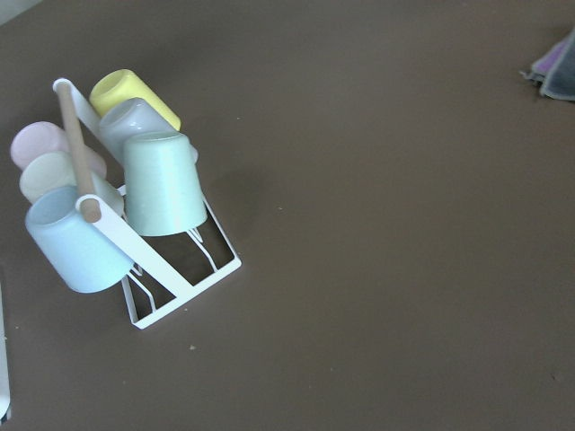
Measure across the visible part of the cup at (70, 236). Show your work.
True span ≈ 10.0 cm
Edge pixels: (40, 198), (110, 286)
Span in the image = √((110 - 40)² + (286 - 198)²) = 112 px
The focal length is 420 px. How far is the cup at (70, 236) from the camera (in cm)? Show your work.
Distance = focal length × true span / span in the image = 420 × 10.0 / 112 = 37.5 cm
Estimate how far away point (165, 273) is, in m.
0.411
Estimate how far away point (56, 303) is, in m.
0.515
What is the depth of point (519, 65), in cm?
50.2
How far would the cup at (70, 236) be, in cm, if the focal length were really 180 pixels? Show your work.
Distance = focal length × true span / span in the image = 180 × 10.0 / 112 = 16.1 cm
